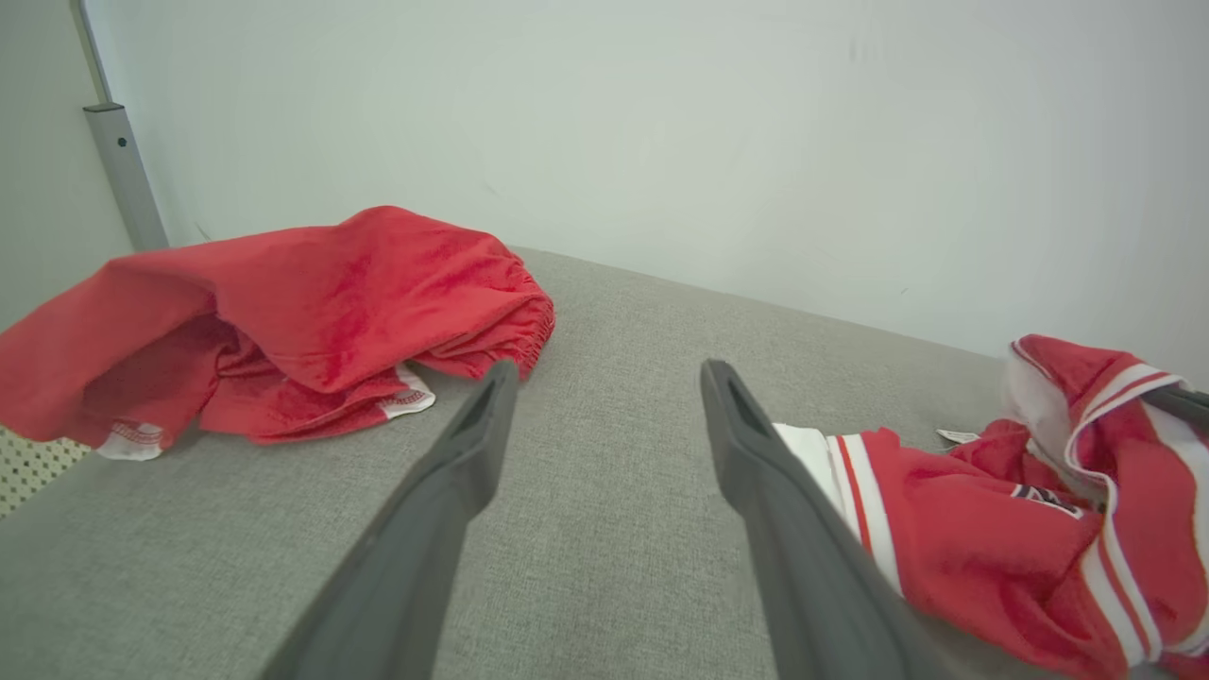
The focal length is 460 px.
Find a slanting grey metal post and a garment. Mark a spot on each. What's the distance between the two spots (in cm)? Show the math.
Slanting grey metal post: pixel (107, 114), depth ~ 53.7 cm
Garment: pixel (253, 331), depth ~ 20.4 cm
Gap in the image plane ~ 55.4 cm
Depth gap = 53.7 - 20.4 = 33.3 cm
Straight-line distance = sqrt(gap in the image plane**2 + depth gap**2) = sqrt(55.4**2 + 33.3**2) = 64.6 cm
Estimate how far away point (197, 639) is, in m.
0.156
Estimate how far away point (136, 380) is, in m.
0.201
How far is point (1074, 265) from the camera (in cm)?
52.9
